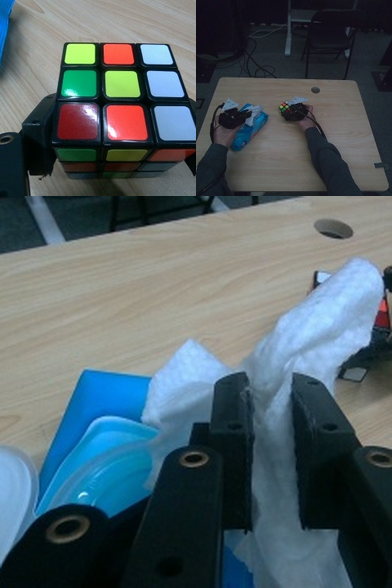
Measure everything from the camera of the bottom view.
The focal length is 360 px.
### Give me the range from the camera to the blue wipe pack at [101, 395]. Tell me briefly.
Looks like 175 millimetres.

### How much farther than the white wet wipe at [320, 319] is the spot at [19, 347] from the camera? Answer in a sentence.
That's about 183 millimetres.

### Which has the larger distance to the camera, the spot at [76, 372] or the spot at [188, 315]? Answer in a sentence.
The farther one is the spot at [188, 315].

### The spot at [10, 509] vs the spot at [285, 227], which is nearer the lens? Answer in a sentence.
It looks like the spot at [10, 509] is nearer.

